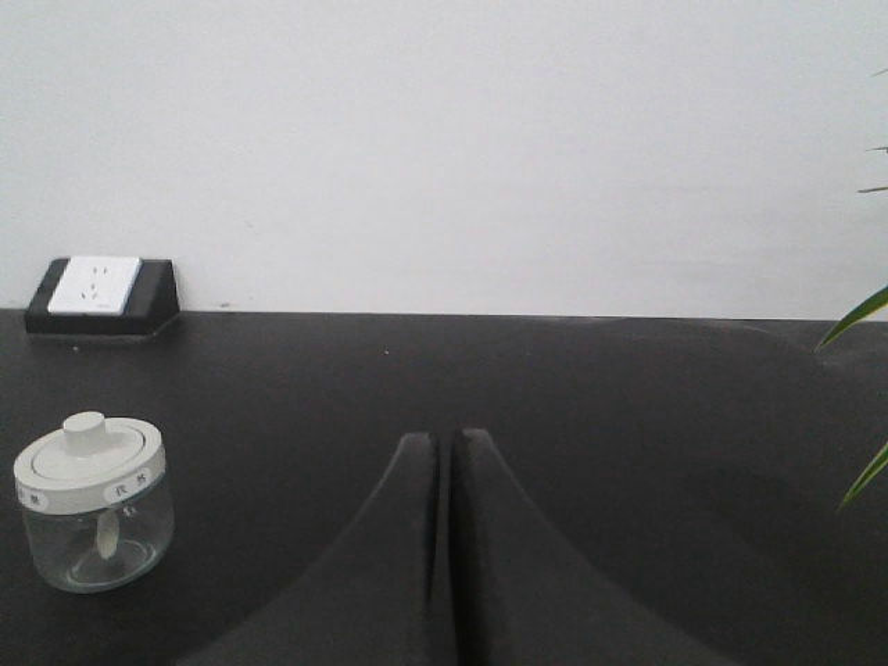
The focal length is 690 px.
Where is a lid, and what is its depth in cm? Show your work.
Location: (100, 461)
Endpoints: (80, 414), (97, 508)
Size in the image = √((97 − 80)² + (508 − 414)²) = 96 px
Real size ≈ 5.8 cm
Distance = focal length × real size ÷ size in the image = 690 × 5.8 ÷ 96 = 41.7 cm
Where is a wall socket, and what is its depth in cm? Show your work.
Location: (97, 283)
Endpoints: (57, 286), (132, 286)
Size in the image = 132 − 57 = 75 px
Real size ≈ 8.8 cm
Distance = focal length × real size ÷ size in the image = 690 × 8.8 ÷ 75 = 81.0 cm
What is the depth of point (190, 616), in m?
0.391
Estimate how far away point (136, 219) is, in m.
0.844
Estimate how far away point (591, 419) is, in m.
0.616
